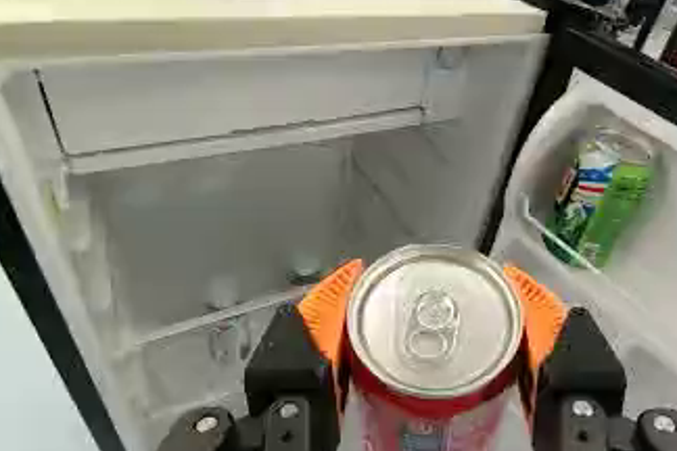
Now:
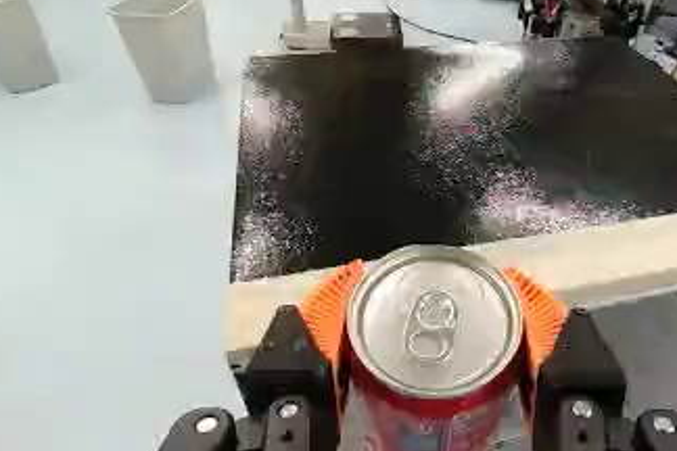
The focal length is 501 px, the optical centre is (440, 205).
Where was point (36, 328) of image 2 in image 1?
out of view
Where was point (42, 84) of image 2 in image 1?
out of view
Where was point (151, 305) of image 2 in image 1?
out of view
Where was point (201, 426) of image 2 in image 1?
on the gripper
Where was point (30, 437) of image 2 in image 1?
out of view
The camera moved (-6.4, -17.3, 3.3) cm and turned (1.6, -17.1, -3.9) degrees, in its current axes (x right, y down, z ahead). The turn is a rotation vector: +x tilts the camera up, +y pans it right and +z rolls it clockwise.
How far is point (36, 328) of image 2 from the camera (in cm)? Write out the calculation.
In image 1: out of view, so can't triangulate
Depth ≈ 119.9 cm
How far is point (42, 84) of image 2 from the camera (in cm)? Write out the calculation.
In image 1: out of view, so can't triangulate
Depth ≈ 210.0 cm
